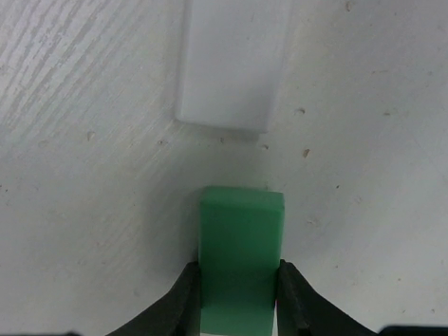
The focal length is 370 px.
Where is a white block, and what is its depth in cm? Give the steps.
Position in the image: (235, 22)
Edges: (183, 48), (283, 57)
Size in pixels = sqrt((283 - 183)^2 + (57 - 48)^2) = 100 px
Real size ≈ 3.1 cm
Depth = focal length * real size / size in pixels = 370 * 3.1 / 100 = 11.5 cm
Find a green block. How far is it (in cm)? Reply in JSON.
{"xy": [242, 219], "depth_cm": 13.0}
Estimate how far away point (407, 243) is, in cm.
16.0
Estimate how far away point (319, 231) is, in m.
0.15
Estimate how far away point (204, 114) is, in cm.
12.3
